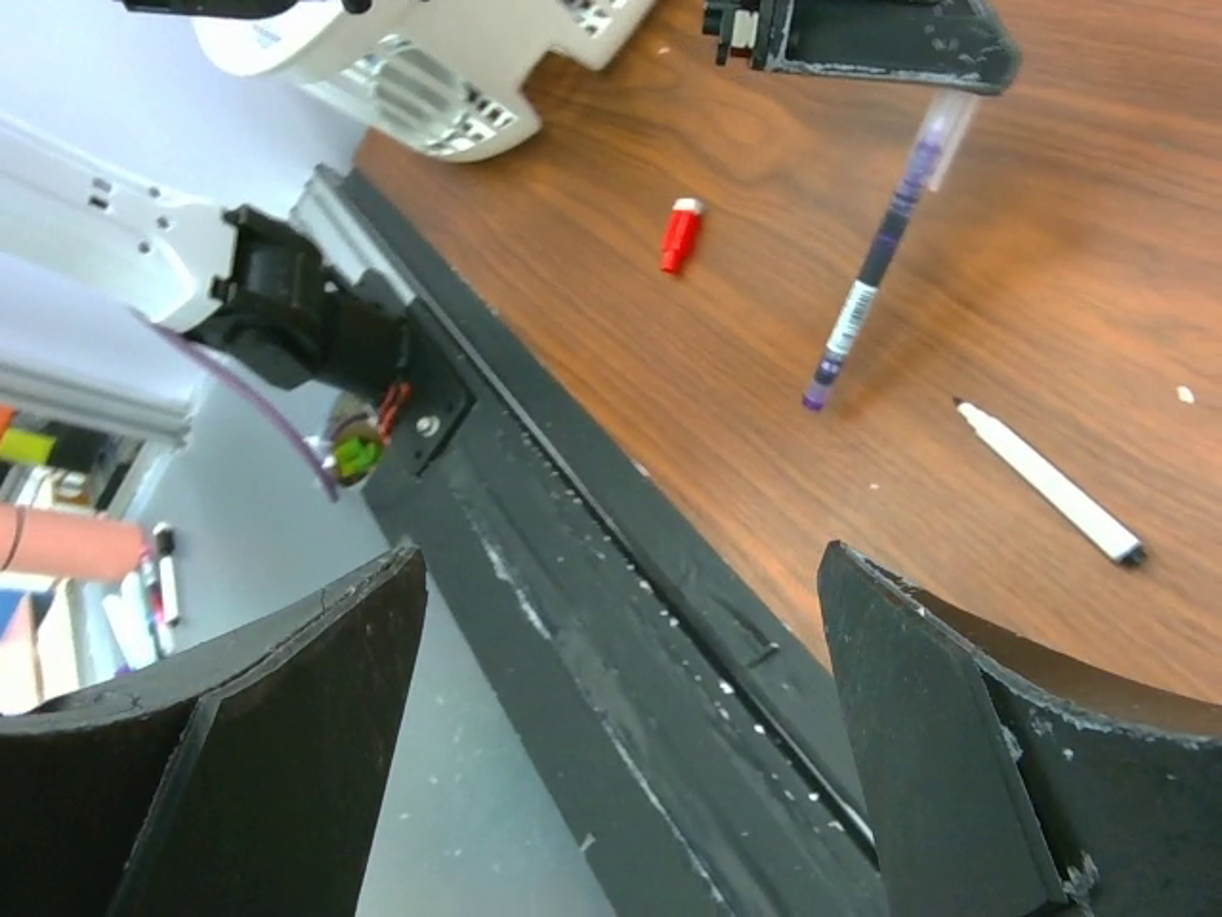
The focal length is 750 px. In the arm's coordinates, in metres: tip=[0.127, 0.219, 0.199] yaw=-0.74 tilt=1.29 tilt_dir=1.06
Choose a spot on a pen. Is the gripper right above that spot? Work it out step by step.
Pen: at (1093, 520)
Spot straight below the gripper: (923, 641)
Gap right in the picture ≈ 0.064 m
Gap up in the picture ≈ 0.037 m
Picture right, in the arm's axes = (cos(yaw), sin(yaw)) = (cos(-0.74), sin(-0.74)) = (0.738, -0.674)
Picture up, in the arm's axes = (-sin(yaw), cos(yaw)) = (0.674, 0.738)
Move = gap right × picture right + gap up × picture up = 0.064 × (0.738, -0.674) + 0.037 × (0.674, 0.738) = (0.072, -0.016) m
New position = tip + move = (0.127, 0.219) + (0.072, -0.016) = (0.199, 0.203) m
Length of the move = √(0.072² + (-0.016)²) = 0.074 m
Lined up (within 0.02 m)? 0.074 ≥ 0.02, so no
